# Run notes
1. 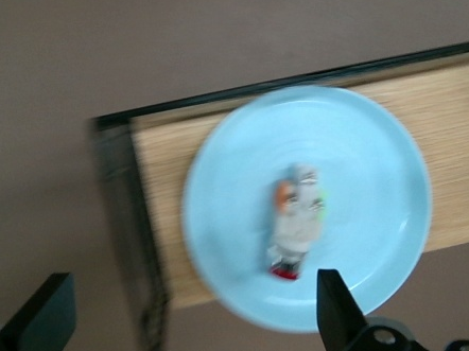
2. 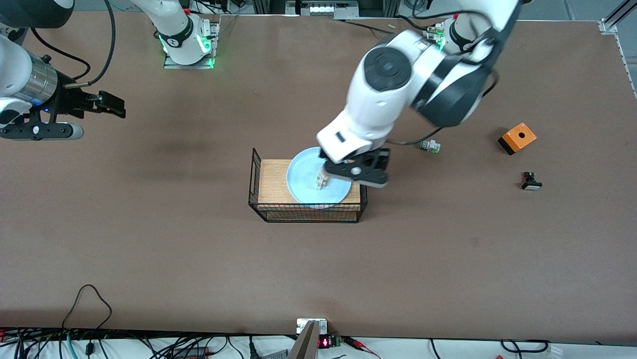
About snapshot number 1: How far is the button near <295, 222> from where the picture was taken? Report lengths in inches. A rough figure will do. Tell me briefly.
Roughly 13 in from the viewpoint.
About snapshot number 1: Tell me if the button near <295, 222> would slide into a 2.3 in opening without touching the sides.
yes
